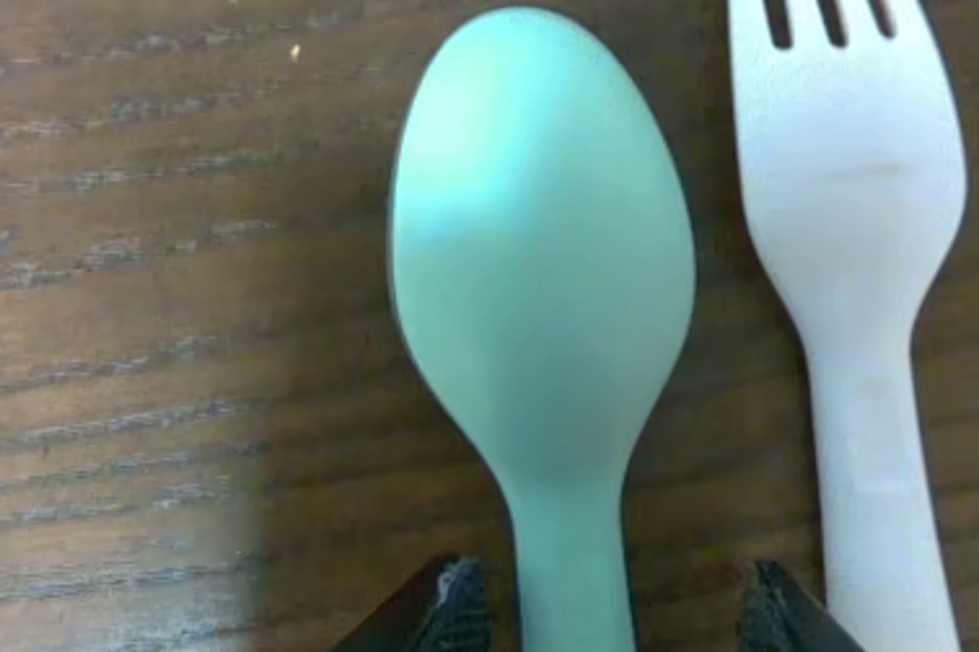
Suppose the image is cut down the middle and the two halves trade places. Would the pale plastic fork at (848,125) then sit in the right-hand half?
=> no
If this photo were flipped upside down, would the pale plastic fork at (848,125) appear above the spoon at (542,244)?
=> no
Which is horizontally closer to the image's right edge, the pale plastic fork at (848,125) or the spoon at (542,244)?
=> the pale plastic fork
